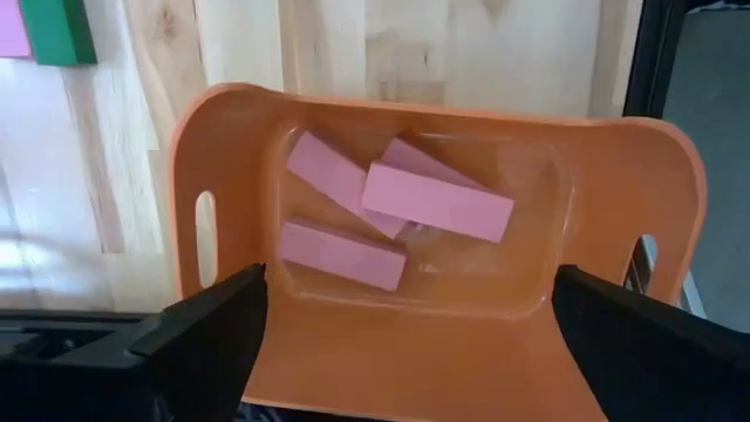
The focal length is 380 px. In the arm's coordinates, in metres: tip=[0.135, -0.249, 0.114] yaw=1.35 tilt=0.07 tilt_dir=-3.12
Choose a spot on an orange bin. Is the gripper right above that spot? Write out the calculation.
Orange bin: at (609, 176)
Spot straight below the gripper: (401, 204)
Offset right in the picture ≈ 0.100 m
Offset up in the picture ≈ 0.015 m
Picture right, in the arm's axes = (cos(yaw), sin(yaw)) = (cos(1.35), sin(1.35)) = (0.219, 0.976)
Picture up, in the arm's axes = (-sin(yaw), cos(yaw)) = (-0.976, 0.219)
Move = offset right × picture right + offset up × picture up = 0.100 × (0.219, 0.976) + 0.015 × (-0.976, 0.219) = (0.007, 0.101) m
New position = tip + move = (0.135, -0.249) + (0.007, 0.101) = (0.142, -0.148) m
Distance to move = √(0.007² + 0.101²) = 0.101 m
Lined up (within 0.02 m)? 0.101 ≥ 0.02, so no
